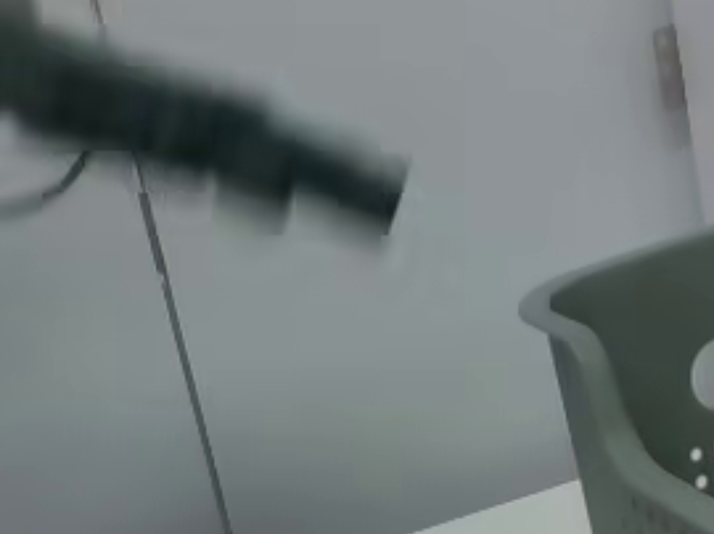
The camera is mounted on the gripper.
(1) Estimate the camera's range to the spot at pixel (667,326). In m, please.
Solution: 0.562m
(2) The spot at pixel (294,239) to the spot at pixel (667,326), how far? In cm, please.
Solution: 36.2cm
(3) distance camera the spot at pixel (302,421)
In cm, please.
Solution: 91.5cm
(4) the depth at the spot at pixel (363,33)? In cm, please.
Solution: 87.9cm
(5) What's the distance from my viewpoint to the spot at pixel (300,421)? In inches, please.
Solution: 36.0in
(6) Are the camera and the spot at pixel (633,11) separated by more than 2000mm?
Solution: no
